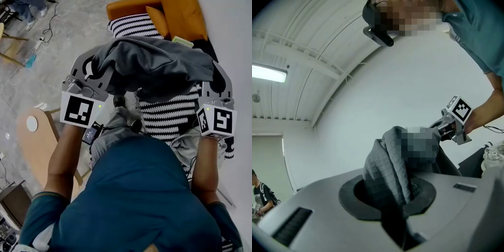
- Between the surface at column 419, row 123 and the surface at column 359, row 99, what's closest to the camera?
[A] the surface at column 359, row 99
[B] the surface at column 419, row 123
- B
- Is the surface at column 373, row 76 or is the surface at column 436, row 95 the farther one from the camera?
[A] the surface at column 373, row 76
[B] the surface at column 436, row 95
- A
- Depth to the surface at column 374, row 90, please.
[A] 1735 mm
[B] 1004 mm
[C] 5177 mm
[D] 2997 mm
- B
- Find the distance between the surface at column 370, row 63 and the camera.
[A] 1620 mm
[B] 1019 mm
[C] 641 mm
[D] 2575 mm
- B
